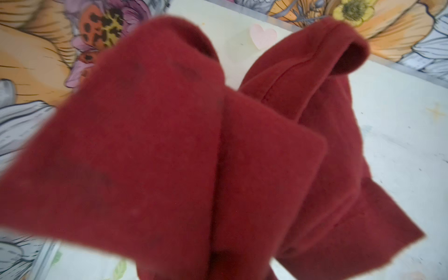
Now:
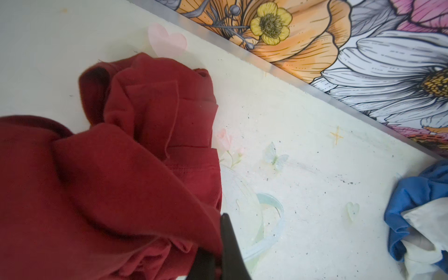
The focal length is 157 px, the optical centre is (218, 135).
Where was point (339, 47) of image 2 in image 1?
[434, 15]
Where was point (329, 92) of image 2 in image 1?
[424, 70]
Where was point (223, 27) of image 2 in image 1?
[305, 20]
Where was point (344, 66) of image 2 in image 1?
[443, 35]
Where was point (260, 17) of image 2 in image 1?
[344, 4]
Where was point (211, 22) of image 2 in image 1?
[294, 17]
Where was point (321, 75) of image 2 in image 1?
[412, 51]
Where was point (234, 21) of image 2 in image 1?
[317, 12]
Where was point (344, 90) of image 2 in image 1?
[444, 64]
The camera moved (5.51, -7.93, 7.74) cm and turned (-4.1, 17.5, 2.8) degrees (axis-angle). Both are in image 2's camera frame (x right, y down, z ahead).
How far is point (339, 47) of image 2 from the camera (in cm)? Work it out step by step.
Match in image 1: (434, 15)
Lens distortion: small, but non-square pixels can throw off triangulation
Depth by eye ≈ 22.6 cm
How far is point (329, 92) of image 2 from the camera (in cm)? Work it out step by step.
Match in image 1: (424, 70)
Lens distortion: small, but non-square pixels can throw off triangulation
Depth by eye ≈ 32.7 cm
